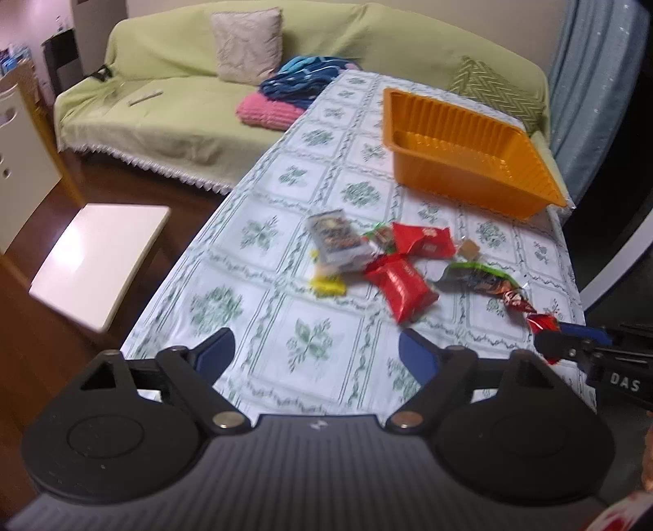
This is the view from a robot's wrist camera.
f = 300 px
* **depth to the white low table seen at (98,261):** 67 centimetres.
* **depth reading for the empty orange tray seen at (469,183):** 34 centimetres.
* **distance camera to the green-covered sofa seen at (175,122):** 117 centimetres.
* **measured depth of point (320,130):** 45 centimetres.
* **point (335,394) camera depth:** 22 centimetres.
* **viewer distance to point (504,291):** 28 centimetres.
